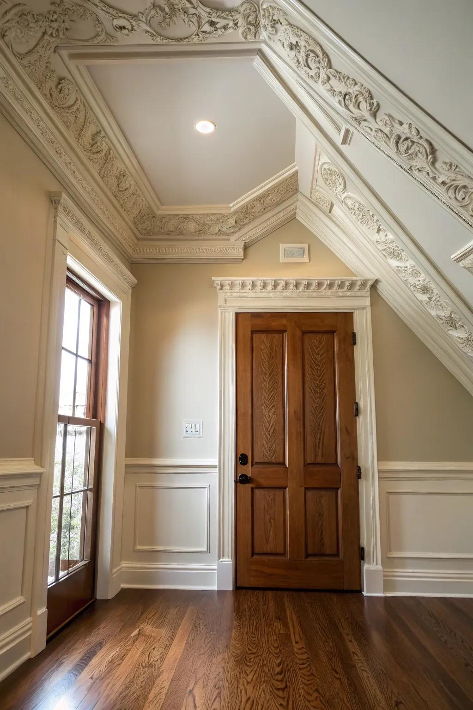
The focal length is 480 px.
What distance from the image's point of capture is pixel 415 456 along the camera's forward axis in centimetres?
351

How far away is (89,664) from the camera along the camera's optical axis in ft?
7.39

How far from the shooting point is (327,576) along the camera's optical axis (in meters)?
3.43

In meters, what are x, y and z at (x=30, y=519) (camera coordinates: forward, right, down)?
(2.26, -0.97, 0.78)

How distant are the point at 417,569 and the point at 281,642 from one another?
4.44 ft

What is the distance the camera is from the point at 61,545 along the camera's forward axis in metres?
2.72

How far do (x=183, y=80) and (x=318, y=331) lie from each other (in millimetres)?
1955

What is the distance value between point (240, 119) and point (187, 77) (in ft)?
1.53

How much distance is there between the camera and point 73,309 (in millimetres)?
3016

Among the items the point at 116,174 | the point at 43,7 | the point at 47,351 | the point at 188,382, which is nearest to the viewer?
the point at 43,7

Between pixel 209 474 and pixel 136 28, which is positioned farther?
pixel 209 474

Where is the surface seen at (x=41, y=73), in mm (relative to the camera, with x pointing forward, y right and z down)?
(2199, -895, -1288)

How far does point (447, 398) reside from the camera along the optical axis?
3541 mm

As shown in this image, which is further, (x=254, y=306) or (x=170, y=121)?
(x=254, y=306)

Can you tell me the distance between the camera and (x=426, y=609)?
10.0ft

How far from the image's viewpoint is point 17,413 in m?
2.19

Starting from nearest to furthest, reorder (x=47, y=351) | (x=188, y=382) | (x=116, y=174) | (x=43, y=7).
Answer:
1. (x=43, y=7)
2. (x=47, y=351)
3. (x=116, y=174)
4. (x=188, y=382)

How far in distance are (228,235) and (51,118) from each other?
1.74 metres

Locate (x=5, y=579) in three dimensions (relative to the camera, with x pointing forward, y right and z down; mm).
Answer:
(2072, -996, 969)

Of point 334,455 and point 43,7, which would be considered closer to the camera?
point 43,7

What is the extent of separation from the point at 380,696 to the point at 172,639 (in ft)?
3.61

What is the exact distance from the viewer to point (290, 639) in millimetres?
2564

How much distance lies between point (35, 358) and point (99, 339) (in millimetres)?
1113
